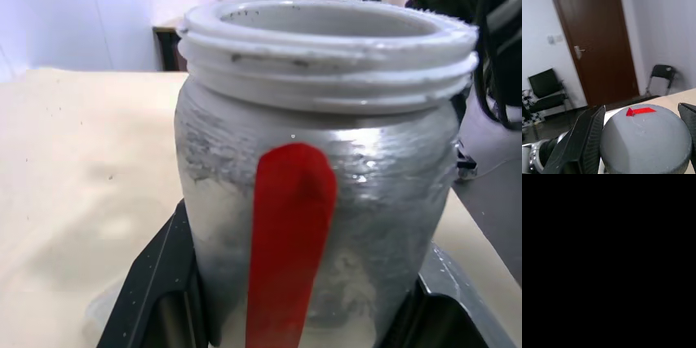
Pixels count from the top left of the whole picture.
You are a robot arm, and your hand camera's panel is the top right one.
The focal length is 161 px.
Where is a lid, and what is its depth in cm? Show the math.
Location: (645, 144)
Opposite edges: (600, 142), (691, 153)
Apparent size = √((691 - 600)² + (153 - 142)²) = 92 px
Physical size ≈ 4.3 cm
Depth = focal length · physical size / apparent size = 161 · 4.3 / 92 = 7.5 cm
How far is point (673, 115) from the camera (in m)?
0.09
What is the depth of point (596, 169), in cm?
7.4
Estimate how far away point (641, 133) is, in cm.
7.9
